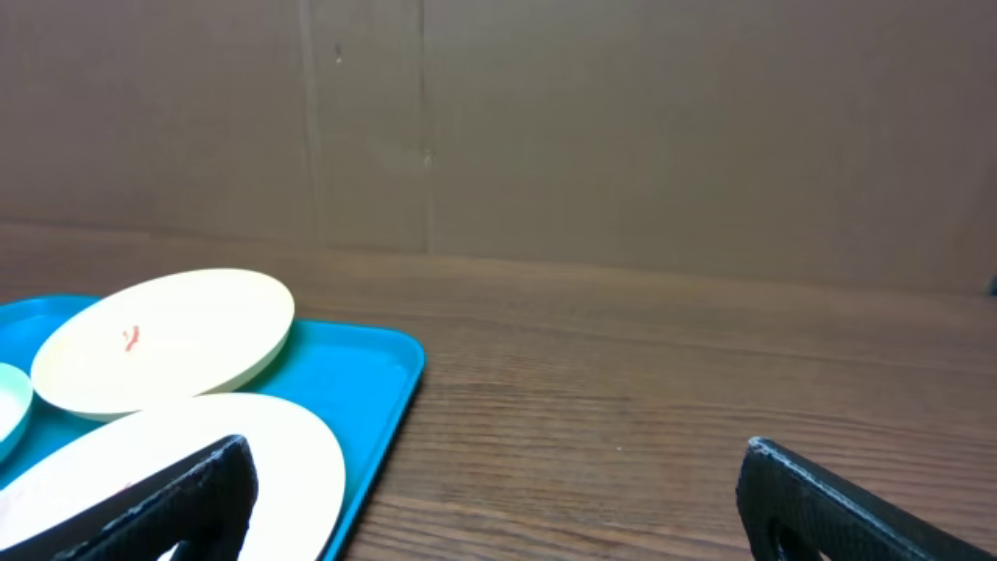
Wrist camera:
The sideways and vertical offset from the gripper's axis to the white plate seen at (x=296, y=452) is 12.7 cm left and 16.4 cm down.
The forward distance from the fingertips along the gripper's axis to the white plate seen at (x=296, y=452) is 17.4 cm.
